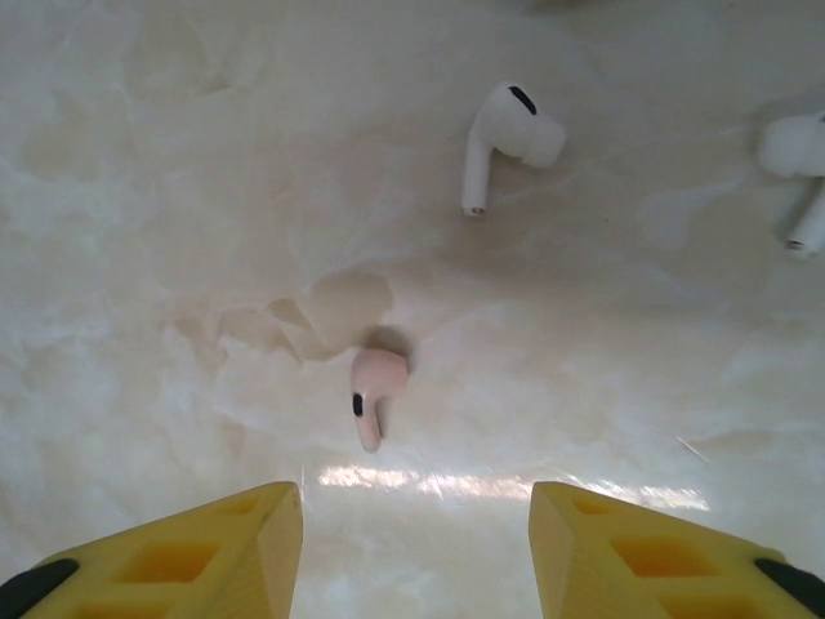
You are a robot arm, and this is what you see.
1. Operator question: how far should I jog the arm left/right and up/down to center on the white earbud seen at (511, 125)? Measure in cm. No need to be exact.
Shift 2 centimeters right and 6 centimeters up.
2. Measure the gap from the fingertips to the pink earbud seen at (379, 370). Measure in cm. No need to be exact.
My estimate: 5 centimeters.
3. Given the gripper's current pointing direction, how far ahead of the fingertips is the white earbud seen at (511, 125)? Measure in cm. No need to be exact.
Approximately 6 centimeters.
